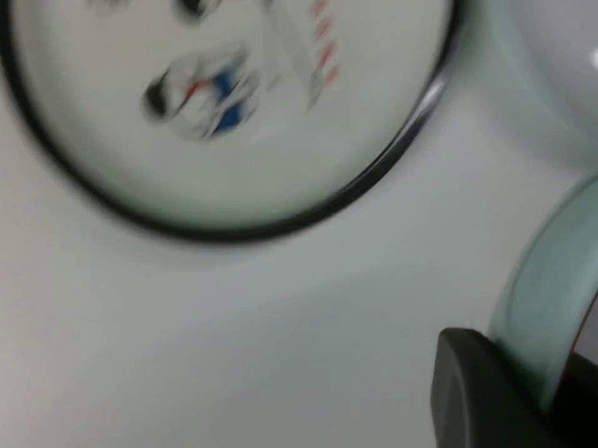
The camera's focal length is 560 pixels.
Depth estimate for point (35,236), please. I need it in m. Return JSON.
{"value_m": 0.231}

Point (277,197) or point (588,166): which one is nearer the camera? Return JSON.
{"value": "point (277,197)"}

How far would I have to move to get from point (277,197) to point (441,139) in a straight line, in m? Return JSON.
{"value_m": 0.089}

